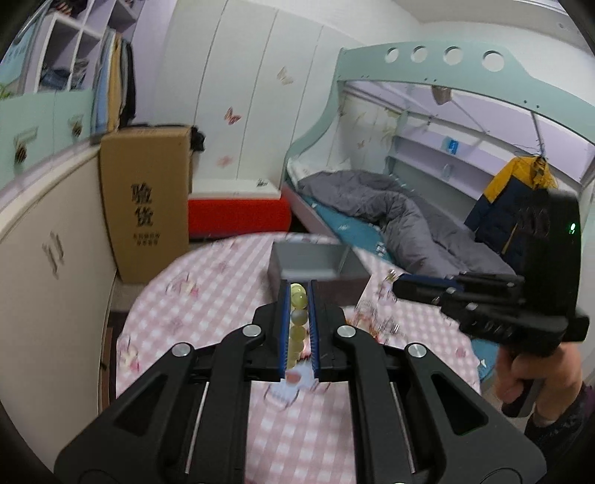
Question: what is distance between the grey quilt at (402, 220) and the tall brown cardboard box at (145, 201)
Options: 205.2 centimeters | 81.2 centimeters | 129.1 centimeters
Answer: 129.1 centimeters

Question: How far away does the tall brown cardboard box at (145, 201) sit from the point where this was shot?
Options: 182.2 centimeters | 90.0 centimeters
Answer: 90.0 centimeters

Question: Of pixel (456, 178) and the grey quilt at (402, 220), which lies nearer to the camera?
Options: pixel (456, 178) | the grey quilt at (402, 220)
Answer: the grey quilt at (402, 220)

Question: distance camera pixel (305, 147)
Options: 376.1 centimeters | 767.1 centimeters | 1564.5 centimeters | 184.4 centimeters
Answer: 184.4 centimeters

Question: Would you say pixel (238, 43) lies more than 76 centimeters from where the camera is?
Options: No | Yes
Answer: Yes

